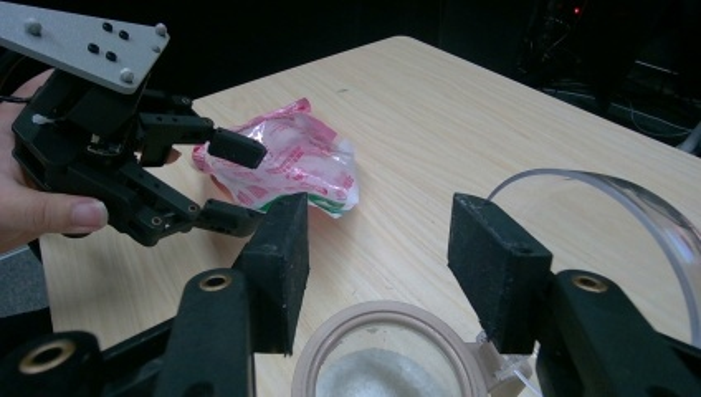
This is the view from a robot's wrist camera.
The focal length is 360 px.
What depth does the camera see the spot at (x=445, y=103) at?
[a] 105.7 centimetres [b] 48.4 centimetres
b
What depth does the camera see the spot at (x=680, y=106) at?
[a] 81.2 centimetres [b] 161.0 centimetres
b
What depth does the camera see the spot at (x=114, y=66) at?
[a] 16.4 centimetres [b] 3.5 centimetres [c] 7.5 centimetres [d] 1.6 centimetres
a
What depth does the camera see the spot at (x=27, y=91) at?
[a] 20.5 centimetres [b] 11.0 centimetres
a
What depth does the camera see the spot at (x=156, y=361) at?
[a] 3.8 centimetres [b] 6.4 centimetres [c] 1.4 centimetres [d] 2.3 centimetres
b
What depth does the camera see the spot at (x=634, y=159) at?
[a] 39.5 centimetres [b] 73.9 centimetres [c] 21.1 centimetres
a
